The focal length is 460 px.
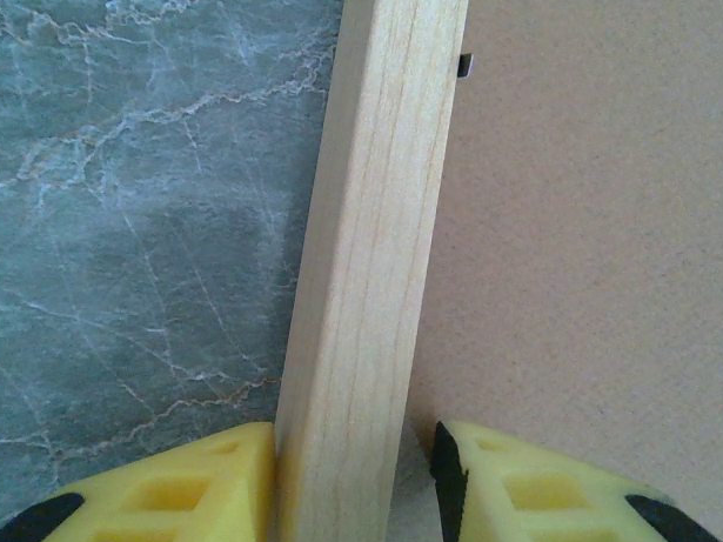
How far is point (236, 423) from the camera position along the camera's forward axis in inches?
3.87

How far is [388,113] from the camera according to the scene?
8.5cm

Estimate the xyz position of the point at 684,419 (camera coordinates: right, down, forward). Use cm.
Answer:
(10.0, 4.6, 14.2)

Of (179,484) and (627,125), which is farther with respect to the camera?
(627,125)

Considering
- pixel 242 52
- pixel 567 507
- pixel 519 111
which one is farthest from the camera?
pixel 519 111

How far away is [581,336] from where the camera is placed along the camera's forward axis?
12.9cm

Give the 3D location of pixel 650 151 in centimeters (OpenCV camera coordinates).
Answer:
(8.5, -3.5, 13.6)

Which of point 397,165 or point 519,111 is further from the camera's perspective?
point 519,111

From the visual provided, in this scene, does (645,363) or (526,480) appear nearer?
(526,480)

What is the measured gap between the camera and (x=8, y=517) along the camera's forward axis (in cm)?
8.4

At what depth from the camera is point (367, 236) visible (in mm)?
83

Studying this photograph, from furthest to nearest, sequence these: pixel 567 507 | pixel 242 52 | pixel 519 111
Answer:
pixel 519 111 > pixel 242 52 > pixel 567 507

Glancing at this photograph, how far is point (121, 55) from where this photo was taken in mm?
89

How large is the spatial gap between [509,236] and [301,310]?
0.06 m

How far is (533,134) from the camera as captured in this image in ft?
0.40

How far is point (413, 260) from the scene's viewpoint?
86 millimetres

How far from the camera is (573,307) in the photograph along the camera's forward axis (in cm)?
12.8

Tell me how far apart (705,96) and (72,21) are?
6.66 inches

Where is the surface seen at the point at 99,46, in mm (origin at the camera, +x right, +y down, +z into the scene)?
(-50, -43, 88)

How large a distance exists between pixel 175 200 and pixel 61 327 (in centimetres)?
3.2

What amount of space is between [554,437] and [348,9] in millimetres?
119

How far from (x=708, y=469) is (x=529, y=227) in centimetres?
10.2

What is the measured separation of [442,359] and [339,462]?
0.04 meters
